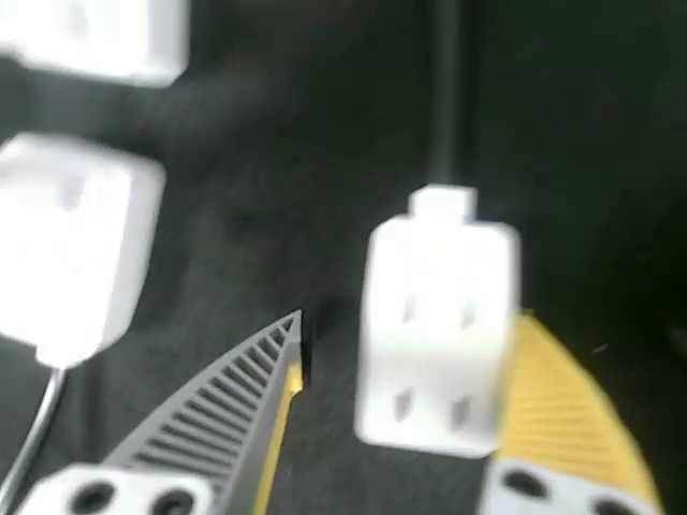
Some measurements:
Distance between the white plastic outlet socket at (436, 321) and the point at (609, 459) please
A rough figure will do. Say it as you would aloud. four centimetres
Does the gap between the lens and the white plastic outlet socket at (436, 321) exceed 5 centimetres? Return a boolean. true
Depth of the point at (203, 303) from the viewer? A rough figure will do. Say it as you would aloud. thirteen centimetres
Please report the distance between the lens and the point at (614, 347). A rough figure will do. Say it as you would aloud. twelve centimetres
